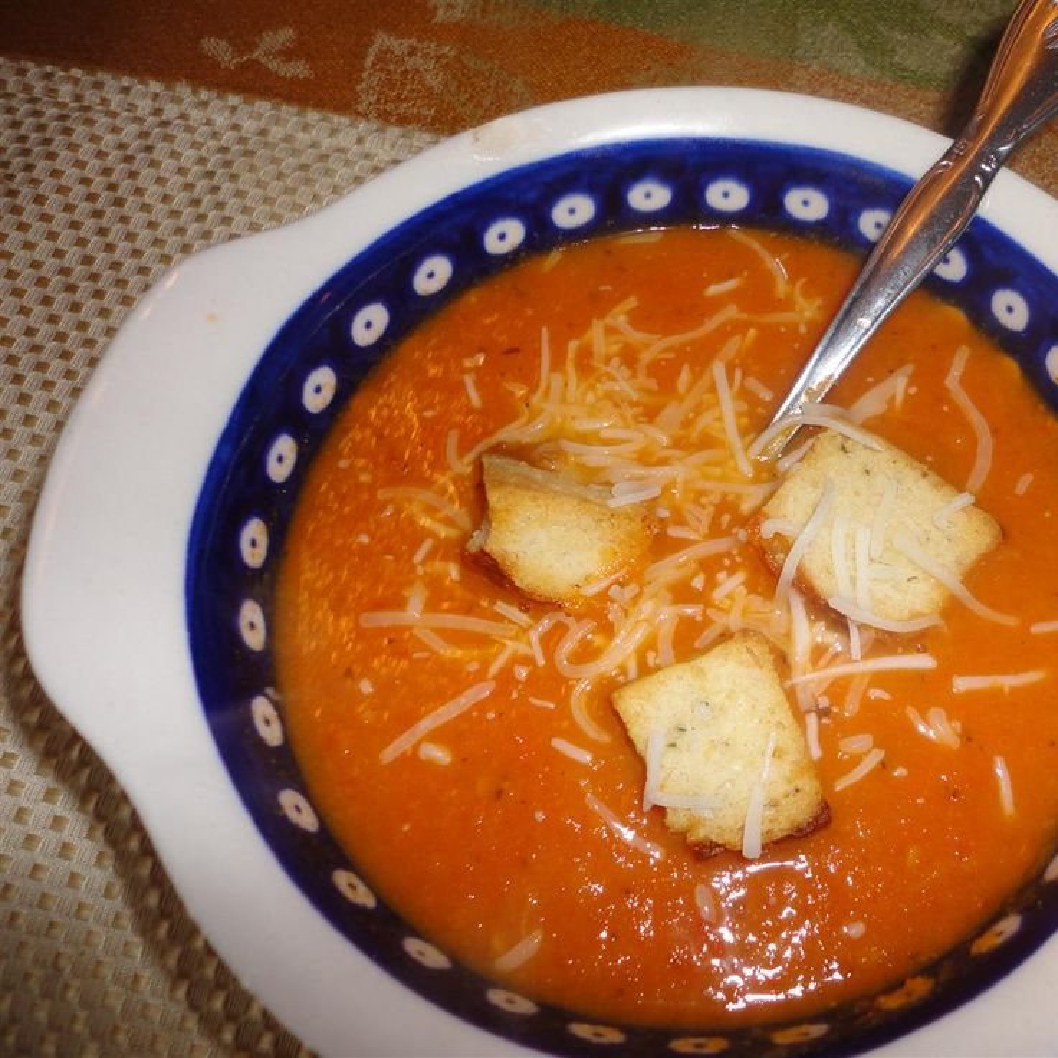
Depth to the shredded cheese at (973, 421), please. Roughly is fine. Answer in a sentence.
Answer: I'd estimate 21 cm.
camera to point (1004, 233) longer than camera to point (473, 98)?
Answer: No.
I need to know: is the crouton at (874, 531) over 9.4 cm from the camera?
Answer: Yes.
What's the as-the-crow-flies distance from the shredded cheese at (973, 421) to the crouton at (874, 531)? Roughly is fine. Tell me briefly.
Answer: Best guess: 2 cm.
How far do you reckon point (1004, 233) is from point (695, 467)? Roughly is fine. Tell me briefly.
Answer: approx 5 cm
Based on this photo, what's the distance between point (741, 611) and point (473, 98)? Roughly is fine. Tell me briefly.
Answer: 10 cm or so.
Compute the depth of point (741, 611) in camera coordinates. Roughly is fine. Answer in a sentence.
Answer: I'd say 20 cm.
